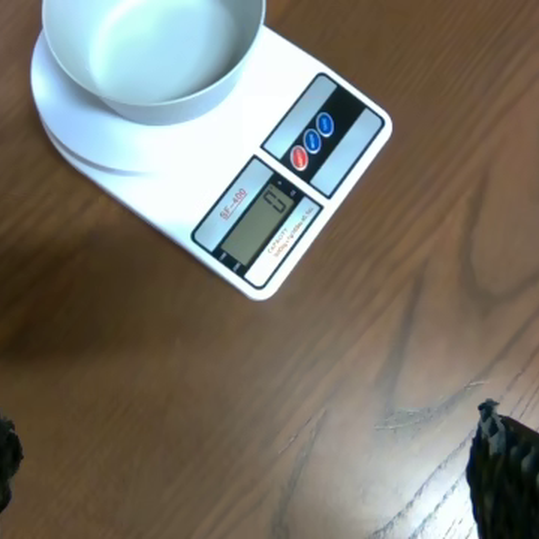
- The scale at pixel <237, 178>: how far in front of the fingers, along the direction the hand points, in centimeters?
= 22.6
